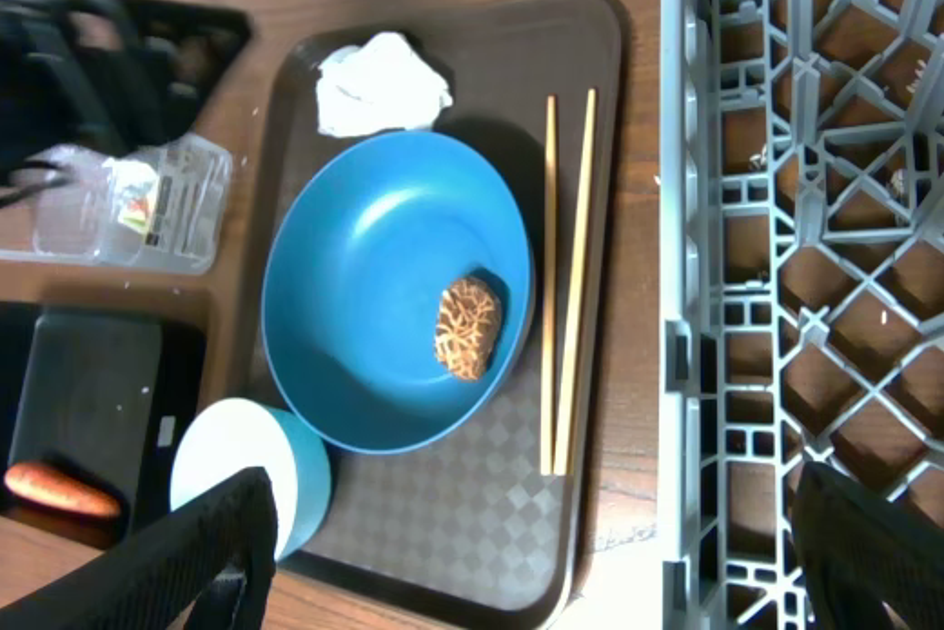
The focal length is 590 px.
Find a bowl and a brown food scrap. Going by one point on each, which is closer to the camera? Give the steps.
Bowl: at (402, 222), depth ≈ 42.4 cm
Brown food scrap: at (469, 304), depth ≈ 36.6 cm
Depths: 36.6 < 42.4
Closer to the camera: brown food scrap
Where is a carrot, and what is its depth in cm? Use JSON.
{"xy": [39, 483], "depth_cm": 51.9}
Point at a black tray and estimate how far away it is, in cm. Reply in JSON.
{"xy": [445, 540], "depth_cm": 37.7}
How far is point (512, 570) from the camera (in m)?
0.36
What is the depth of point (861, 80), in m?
0.30
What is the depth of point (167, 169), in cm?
44.5
